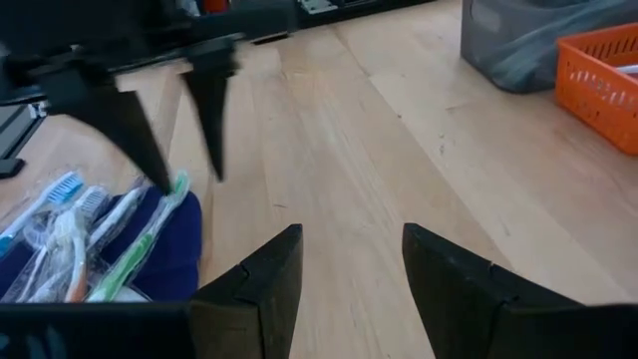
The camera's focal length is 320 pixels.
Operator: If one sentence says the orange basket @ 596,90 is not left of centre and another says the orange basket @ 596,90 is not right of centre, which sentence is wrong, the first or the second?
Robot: the second
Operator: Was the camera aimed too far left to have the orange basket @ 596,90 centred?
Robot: yes
